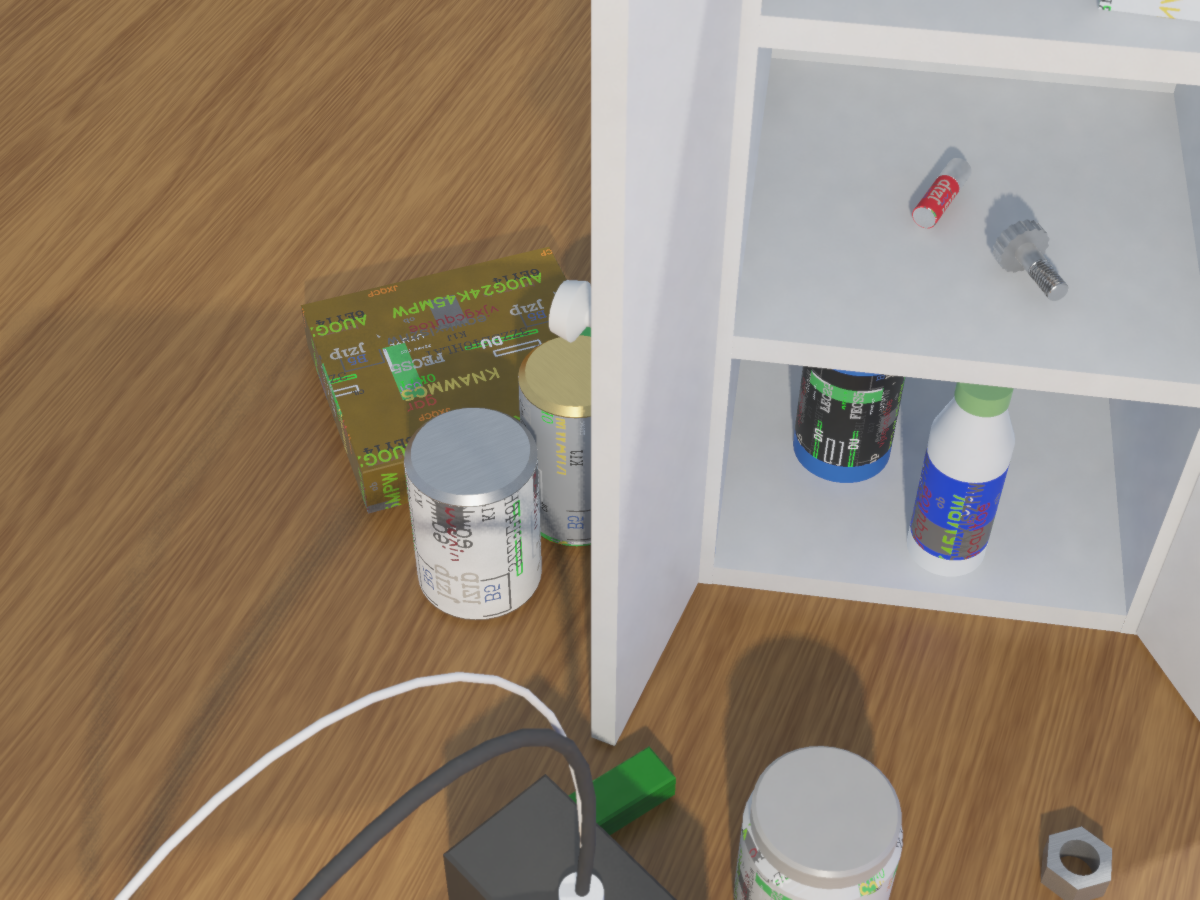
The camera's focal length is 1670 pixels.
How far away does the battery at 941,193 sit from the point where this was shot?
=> 90.8 cm
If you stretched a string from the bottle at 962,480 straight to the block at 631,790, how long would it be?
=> 24.9 cm
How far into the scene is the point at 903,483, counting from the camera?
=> 103.5 cm
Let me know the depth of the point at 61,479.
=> 105.6 cm
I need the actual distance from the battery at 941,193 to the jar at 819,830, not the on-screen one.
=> 35.2 cm
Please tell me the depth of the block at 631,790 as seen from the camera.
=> 88.2 cm
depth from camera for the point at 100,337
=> 114.4 cm
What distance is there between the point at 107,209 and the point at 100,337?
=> 13.9 cm
